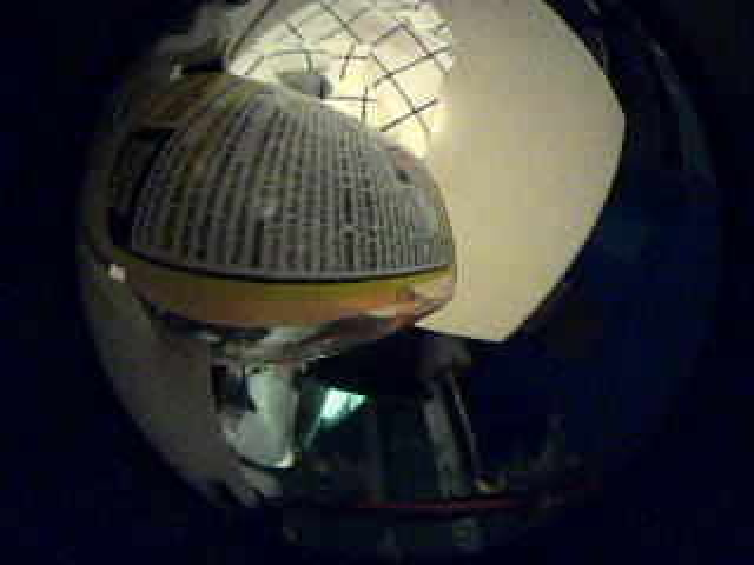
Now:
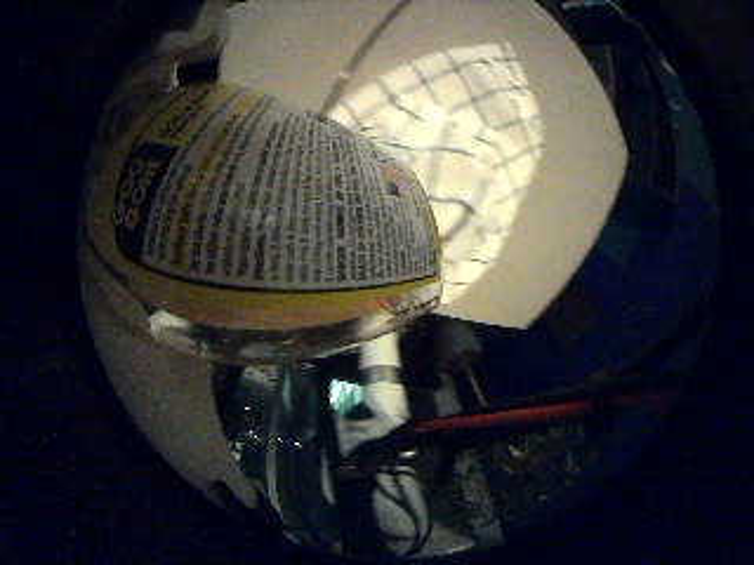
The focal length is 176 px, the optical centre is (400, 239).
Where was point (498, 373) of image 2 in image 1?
[489, 387]
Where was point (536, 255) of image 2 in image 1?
[495, 228]
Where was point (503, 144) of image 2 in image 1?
[389, 63]
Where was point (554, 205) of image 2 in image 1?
[514, 151]
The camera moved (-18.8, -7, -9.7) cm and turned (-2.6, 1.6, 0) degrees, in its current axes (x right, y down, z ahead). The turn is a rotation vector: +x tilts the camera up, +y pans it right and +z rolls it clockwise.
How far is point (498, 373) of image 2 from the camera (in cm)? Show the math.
In image 1: (489, 387)
Lens distortion: too large to triangulate
Depth by eye ≈ 113.5 cm
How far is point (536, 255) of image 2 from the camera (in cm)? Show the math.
In image 1: (495, 228)
Lens distortion: too large to triangulate
Depth by eye ≈ 37.1 cm
